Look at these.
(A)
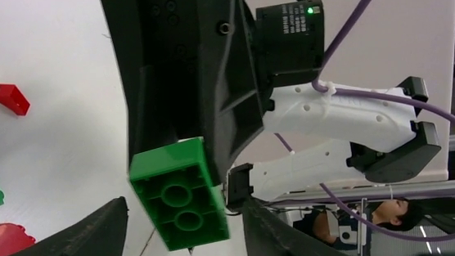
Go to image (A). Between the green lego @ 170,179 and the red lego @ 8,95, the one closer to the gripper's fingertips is the green lego.
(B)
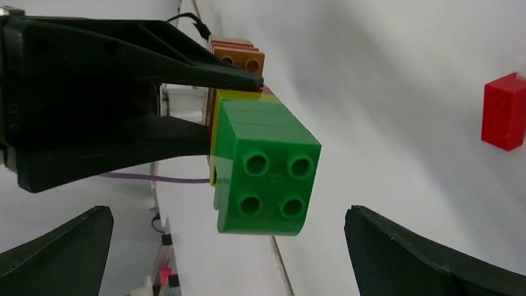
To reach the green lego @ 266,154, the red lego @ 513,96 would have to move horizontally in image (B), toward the left.
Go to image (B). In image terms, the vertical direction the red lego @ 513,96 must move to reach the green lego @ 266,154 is down.
